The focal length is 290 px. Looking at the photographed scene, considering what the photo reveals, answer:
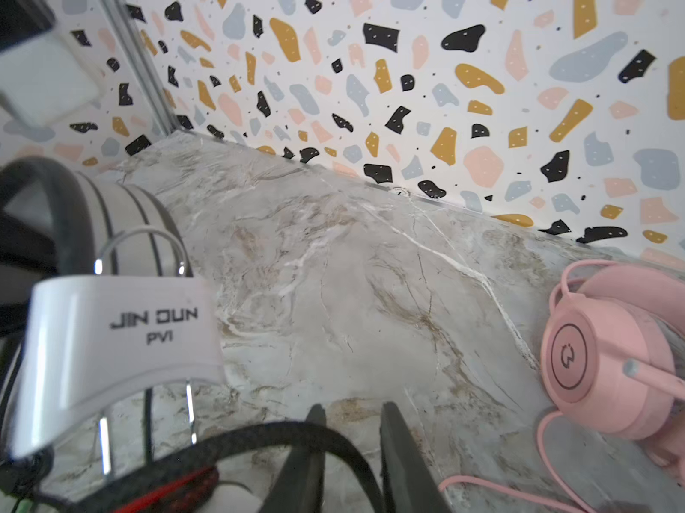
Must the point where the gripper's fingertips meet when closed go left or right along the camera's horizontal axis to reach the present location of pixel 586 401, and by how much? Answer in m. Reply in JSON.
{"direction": "right", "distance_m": 0.181}

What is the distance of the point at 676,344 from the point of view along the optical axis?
296mm

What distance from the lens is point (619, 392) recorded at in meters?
0.196

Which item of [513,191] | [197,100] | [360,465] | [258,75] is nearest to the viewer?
[360,465]

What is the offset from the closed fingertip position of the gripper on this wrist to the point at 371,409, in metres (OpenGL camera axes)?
(0.025, -0.086, -0.177)

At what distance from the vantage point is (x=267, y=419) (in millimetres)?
273

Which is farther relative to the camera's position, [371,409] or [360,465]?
[371,409]

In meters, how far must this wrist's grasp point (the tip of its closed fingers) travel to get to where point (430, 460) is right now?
0.200

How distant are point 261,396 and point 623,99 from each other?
488 mm

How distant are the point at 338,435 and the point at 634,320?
9.98 inches

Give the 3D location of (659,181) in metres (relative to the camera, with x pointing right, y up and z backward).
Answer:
(0.385, 0.085, -0.334)

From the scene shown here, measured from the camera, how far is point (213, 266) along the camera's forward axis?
398 millimetres

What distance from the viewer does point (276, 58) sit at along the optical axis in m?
0.480

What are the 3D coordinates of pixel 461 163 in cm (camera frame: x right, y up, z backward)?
(18.6, 13.6, -44.1)

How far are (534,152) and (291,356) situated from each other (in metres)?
0.399

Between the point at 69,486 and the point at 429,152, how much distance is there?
0.536 metres

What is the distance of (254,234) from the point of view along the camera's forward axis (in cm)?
43.6

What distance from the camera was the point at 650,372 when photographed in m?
0.141

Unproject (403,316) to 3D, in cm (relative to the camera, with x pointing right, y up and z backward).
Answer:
(7.1, -6.5, -33.5)

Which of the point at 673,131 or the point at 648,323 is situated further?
the point at 673,131

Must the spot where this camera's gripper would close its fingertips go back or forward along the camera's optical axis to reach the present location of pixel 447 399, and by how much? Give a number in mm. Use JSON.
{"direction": "forward", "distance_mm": 179}

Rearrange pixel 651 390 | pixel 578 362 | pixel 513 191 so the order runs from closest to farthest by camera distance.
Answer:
pixel 651 390
pixel 578 362
pixel 513 191

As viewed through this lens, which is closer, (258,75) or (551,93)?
(551,93)

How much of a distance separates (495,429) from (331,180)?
1.349 feet

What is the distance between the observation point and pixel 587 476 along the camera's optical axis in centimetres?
23.0

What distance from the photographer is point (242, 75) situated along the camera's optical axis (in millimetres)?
534

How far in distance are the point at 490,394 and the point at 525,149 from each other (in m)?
0.305
